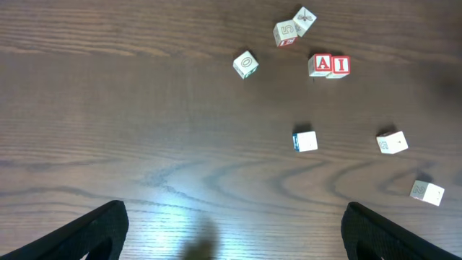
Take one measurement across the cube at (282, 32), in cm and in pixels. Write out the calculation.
Real span ≈ 3.5 cm
Edges: (274, 35), (295, 30)
Span in pixels = sqrt((295 - 274)^2 + (35 - 30)^2) = 22 px
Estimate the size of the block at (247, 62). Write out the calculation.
Real span ≈ 3.5 cm
Edges: (236, 71), (254, 58)
Span in pixels = sqrt((254 - 236)^2 + (71 - 58)^2) = 22 px
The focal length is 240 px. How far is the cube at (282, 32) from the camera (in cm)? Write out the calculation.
Depth = focal length * real span / span in pixels = 240 * 3.5 / 22 = 38.2 cm
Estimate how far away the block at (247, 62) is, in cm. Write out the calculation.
Depth = focal length * real span / span in pixels = 240 * 3.5 / 22 = 38.2 cm
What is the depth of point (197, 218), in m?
0.401
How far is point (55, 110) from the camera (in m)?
0.400
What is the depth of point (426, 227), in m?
0.414
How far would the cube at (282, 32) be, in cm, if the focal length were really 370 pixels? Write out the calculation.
Depth = focal length * real span / span in pixels = 370 * 3.5 / 22 = 58.9 cm
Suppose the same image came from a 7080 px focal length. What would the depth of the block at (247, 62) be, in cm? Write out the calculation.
Depth = focal length * real span / span in pixels = 7080 * 3.5 / 22 = 1126.4 cm
